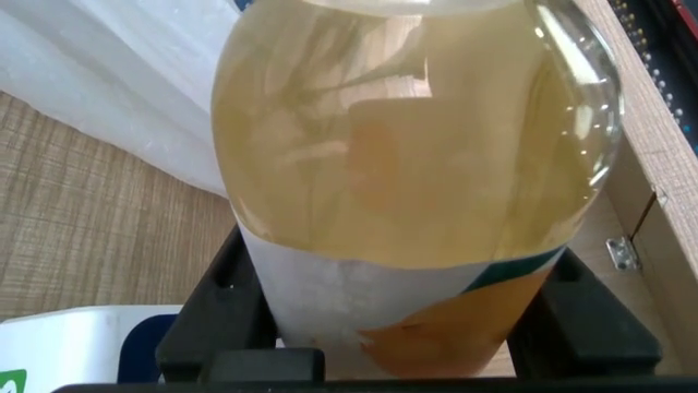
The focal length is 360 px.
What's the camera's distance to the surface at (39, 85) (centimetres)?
Somewhere near 14.8 cm.
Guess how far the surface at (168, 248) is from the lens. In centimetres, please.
18.8 cm or so.
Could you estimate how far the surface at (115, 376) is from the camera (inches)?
I'd say 4.1 in.
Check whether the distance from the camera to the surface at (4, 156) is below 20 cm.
Yes.
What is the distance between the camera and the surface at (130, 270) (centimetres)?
About 16.9 cm from the camera.
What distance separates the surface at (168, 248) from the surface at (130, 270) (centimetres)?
I get 2.3 cm.
